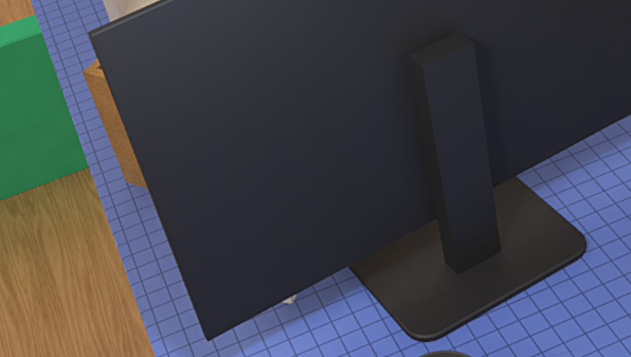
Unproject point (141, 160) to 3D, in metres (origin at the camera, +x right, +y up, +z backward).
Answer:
(-0.146, 0.015, -1.008)

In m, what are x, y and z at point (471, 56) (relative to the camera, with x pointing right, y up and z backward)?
(0.143, 0.112, -1.090)

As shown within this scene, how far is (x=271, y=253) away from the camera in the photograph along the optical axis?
113.6cm

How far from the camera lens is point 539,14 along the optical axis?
1141 millimetres

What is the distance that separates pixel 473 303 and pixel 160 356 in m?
0.331

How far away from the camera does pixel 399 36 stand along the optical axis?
107.2 cm

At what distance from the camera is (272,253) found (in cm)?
113.6

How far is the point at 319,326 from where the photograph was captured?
48.83 inches

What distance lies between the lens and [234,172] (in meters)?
1.062

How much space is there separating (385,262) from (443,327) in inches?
4.57

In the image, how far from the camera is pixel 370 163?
3.728ft

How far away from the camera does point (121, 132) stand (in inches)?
55.71

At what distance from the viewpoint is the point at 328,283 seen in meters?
1.285

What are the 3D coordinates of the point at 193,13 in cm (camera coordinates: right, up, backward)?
(-9.8, 13.2, -95.7)
